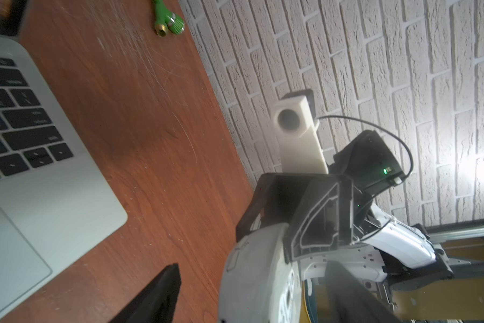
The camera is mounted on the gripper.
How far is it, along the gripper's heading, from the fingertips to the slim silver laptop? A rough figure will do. 3 inches
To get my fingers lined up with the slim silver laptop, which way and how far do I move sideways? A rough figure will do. Left 8 inches
